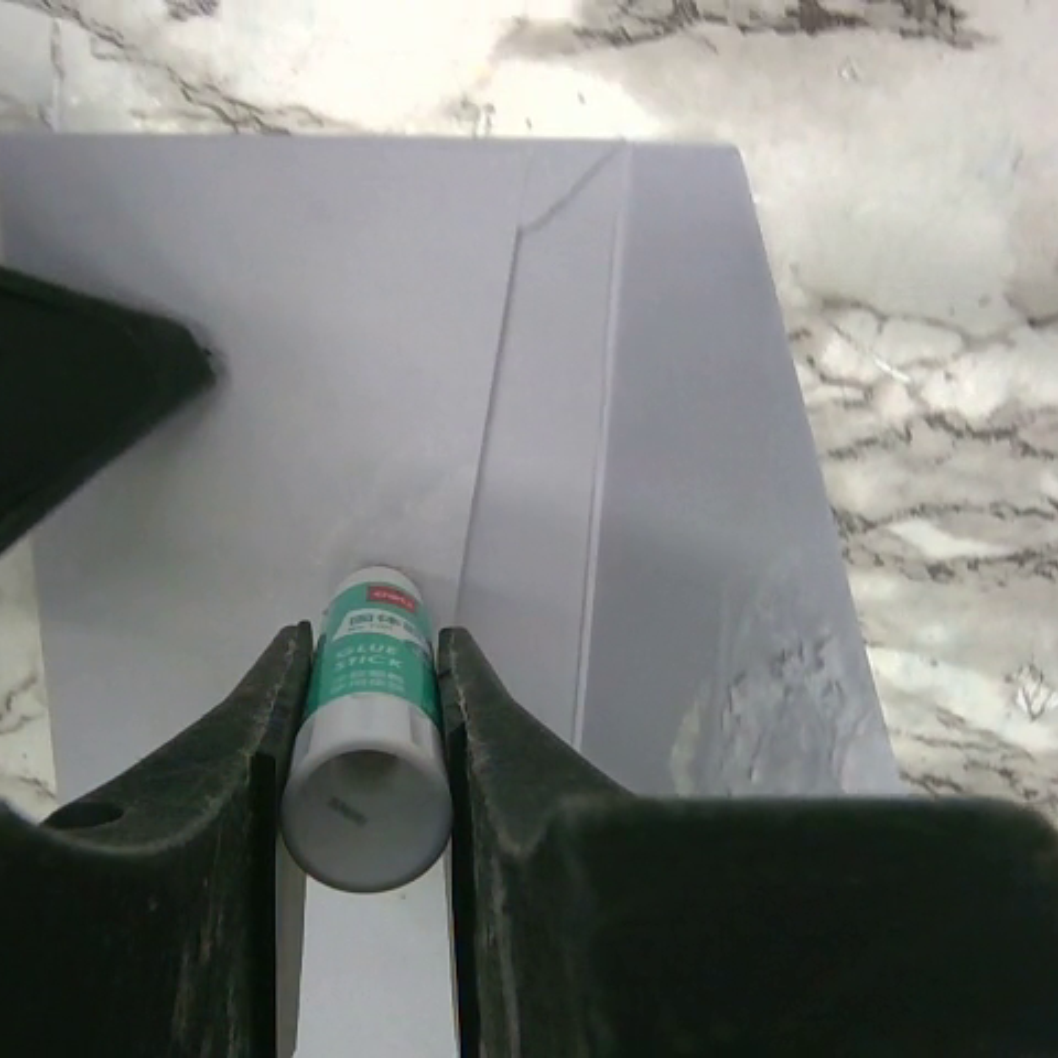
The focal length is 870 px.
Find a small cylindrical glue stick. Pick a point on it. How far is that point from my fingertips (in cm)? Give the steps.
Where the fingertips would meet: at (387, 648), depth ≈ 14.9 cm
Small cylindrical glue stick: at (366, 810), depth ≈ 9.8 cm
Ahead = object depth - fingertip depth = 9.8 - 14.9 = -5.1 cm
Right of the fingertips ≈ 0.0 cm
Down from the fingertips ≈ 1.2 cm
Distance = √(ahead² + right² + down²) = √((-5.1)² + 0.0² + 1.2²) = 5.2 cm
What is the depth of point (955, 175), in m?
0.141
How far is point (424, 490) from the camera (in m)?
0.164
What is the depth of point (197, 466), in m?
0.166
